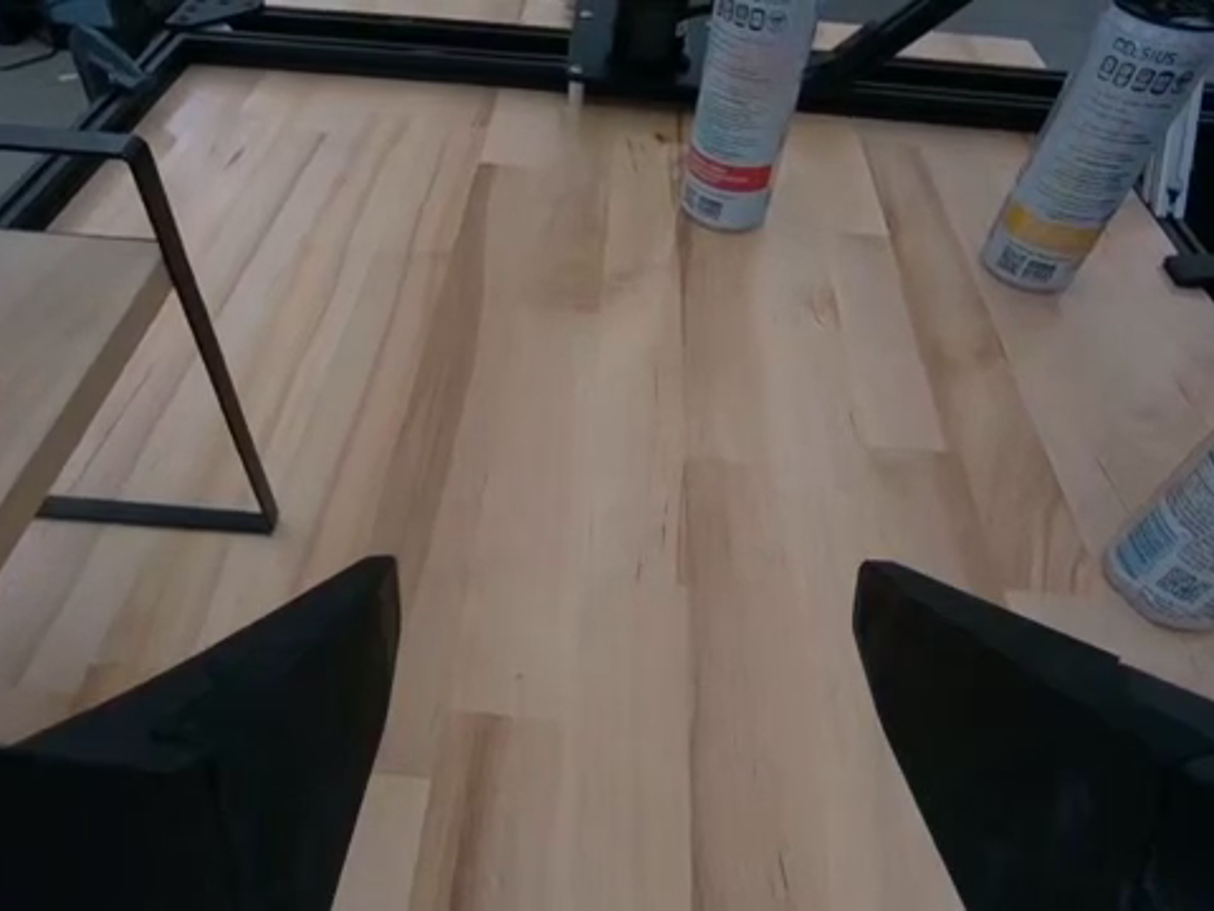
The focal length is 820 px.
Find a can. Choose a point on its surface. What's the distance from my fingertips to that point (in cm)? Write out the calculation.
Where the fingertips would meet: pixel (650, 607), depth ≈ 11.0 cm
Can: pixel (1157, 36), depth ≈ 39.1 cm
Forward = object depth − fingertip depth = 39.1 − 11.0 = 28.1 cm
Right of the fingertips ≈ 27.1 cm
Down from the fingertips ≈ -22.5 cm
Total distance = √(forward² + right² + down²) = √(28.1² + 27.1² + (-22.5)²) = 45.1 cm
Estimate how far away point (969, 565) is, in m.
0.368
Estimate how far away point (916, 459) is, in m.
0.408
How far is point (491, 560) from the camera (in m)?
0.356
